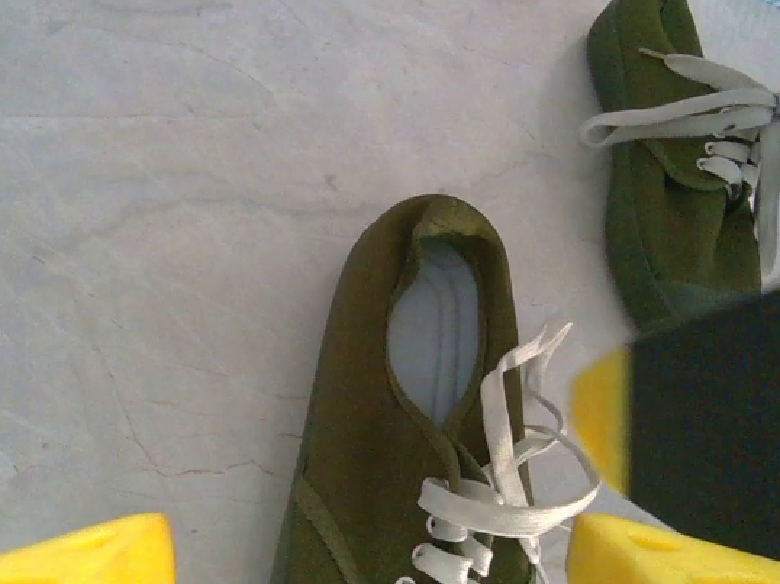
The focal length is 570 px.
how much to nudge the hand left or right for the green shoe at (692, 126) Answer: right by 17.6 centimeters
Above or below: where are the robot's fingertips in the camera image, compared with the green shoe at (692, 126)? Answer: below
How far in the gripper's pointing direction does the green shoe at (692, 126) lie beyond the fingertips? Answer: 25.4 centimeters
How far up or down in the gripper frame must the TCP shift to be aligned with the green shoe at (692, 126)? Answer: up by 3.8 centimeters
